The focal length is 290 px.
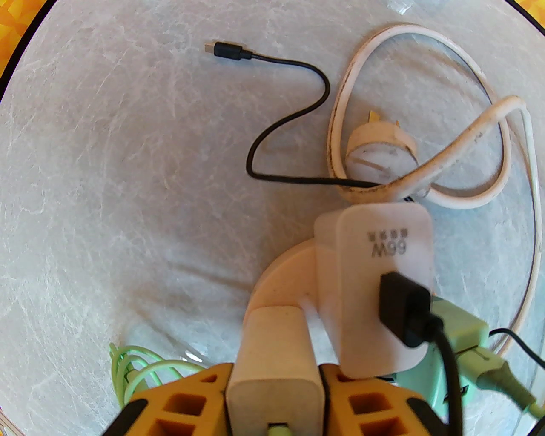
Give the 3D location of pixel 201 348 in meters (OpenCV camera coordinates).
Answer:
(-0.039, 0.070, 0.152)

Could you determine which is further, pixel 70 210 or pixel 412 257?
pixel 70 210

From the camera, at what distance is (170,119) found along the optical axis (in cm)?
14.8

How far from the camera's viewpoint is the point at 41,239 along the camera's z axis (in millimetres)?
152

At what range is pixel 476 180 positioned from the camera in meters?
0.14

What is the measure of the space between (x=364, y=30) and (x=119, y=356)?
0.26 metres

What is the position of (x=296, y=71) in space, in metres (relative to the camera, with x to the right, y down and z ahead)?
(0.015, -0.089, 0.145)

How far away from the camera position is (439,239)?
0.483 feet

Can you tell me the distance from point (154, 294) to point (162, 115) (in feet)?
0.34

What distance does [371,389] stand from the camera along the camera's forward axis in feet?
0.22

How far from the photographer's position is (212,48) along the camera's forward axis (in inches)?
5.67

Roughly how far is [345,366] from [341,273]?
0.03 meters

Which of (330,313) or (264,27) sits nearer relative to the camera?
(330,313)

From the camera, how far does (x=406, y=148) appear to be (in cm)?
13.1

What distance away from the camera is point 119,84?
0.483 feet

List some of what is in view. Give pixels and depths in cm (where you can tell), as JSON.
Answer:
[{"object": "cream plug", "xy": [274, 337], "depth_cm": 8.3}, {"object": "round white socket", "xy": [283, 273], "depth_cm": 11.0}, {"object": "white cord", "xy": [430, 179]}, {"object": "larger white charger", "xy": [374, 290], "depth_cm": 6.7}]

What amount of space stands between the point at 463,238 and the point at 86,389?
0.955ft
